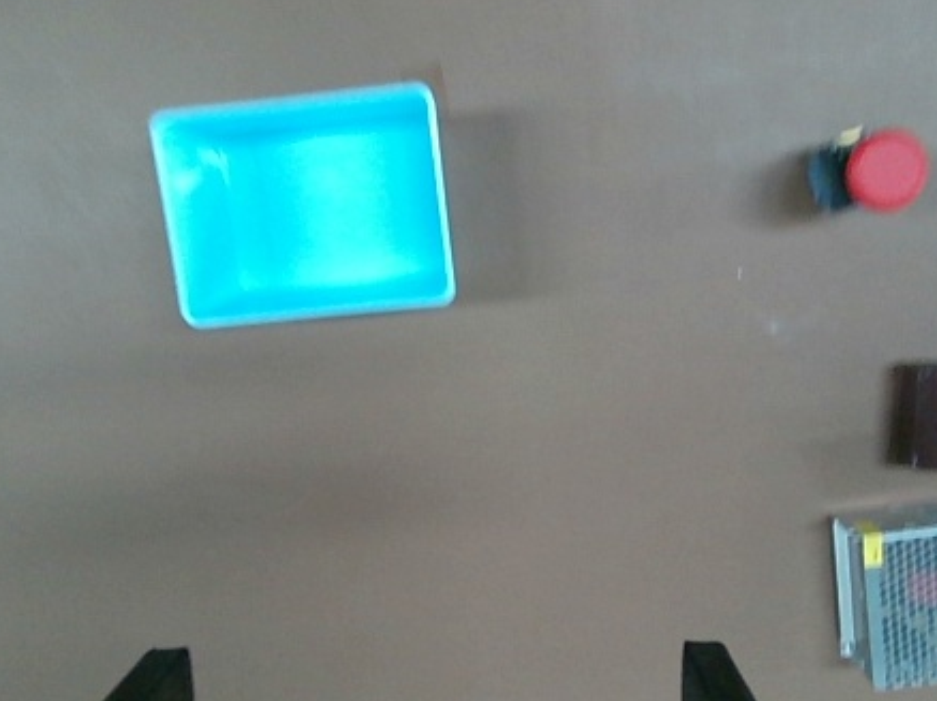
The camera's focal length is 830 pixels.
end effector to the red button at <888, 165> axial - 25 centimeters
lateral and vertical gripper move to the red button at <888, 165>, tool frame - 20 centimeters right and 13 centimeters up
